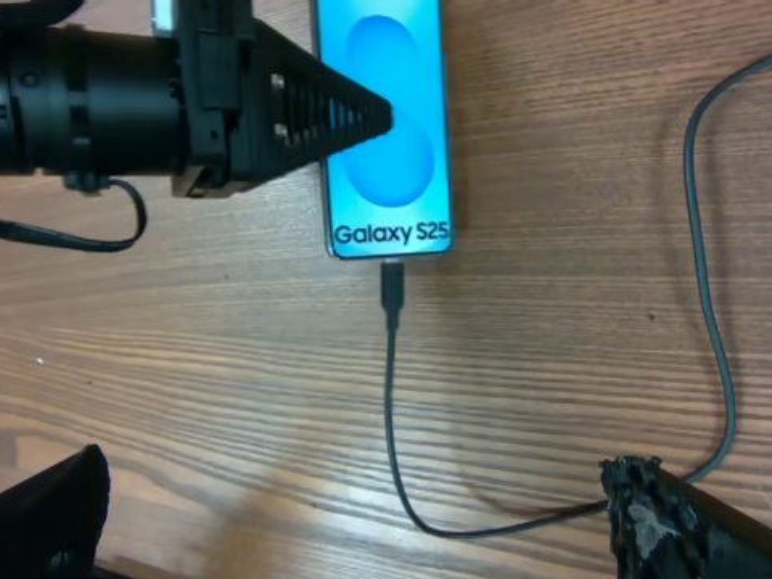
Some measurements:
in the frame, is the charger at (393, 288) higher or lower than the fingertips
Higher
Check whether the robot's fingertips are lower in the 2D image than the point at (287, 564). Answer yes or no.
No
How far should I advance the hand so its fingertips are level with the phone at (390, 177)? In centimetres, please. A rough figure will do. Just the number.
19
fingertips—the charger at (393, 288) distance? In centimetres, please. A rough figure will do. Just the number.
22
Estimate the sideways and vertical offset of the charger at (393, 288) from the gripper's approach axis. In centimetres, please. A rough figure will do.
right 2, down 6
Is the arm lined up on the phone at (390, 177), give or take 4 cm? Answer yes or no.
Yes
